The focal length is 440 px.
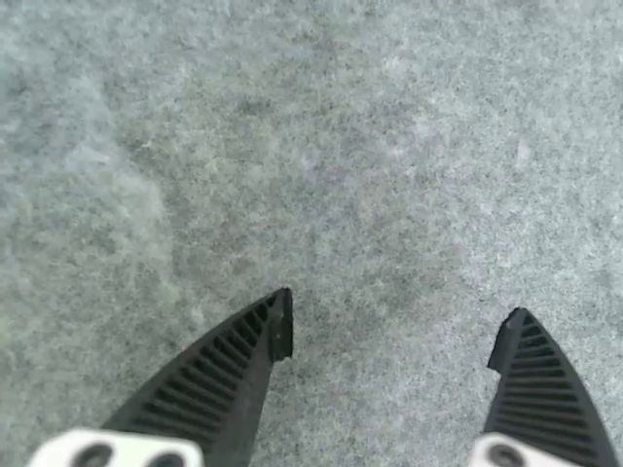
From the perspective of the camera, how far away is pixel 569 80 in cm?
18.2

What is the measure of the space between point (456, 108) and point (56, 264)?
0.142m

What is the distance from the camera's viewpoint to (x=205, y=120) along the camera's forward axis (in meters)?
0.137

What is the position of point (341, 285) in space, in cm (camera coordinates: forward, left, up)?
(14.5, -0.7, -1.7)

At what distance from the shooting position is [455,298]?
15.7 centimetres

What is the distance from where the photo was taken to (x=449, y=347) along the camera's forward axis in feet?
0.505

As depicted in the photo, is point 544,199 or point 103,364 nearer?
point 103,364

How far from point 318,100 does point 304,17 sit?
1.16 inches

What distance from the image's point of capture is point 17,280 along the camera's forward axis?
0.387 ft

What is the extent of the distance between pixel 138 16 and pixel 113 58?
1.6 cm

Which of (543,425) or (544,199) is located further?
(544,199)

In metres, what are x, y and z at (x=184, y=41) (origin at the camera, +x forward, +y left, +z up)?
(0.138, 0.043, 0.060)

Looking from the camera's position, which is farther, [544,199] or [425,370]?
[544,199]

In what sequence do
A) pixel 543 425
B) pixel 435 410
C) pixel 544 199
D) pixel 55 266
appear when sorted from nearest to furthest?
pixel 543 425, pixel 55 266, pixel 435 410, pixel 544 199

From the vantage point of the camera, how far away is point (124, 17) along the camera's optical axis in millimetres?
133

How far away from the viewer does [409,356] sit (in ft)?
0.490

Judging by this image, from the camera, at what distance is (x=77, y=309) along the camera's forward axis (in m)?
0.121

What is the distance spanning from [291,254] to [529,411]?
7.9 centimetres

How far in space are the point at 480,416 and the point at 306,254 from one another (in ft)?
0.278

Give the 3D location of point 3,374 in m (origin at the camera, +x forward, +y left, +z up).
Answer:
(0.115, 0.083, -0.037)

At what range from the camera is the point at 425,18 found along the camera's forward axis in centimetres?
16.4

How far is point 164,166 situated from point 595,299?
0.167 meters

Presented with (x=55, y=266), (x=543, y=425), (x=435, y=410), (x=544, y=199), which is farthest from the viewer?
(x=544, y=199)
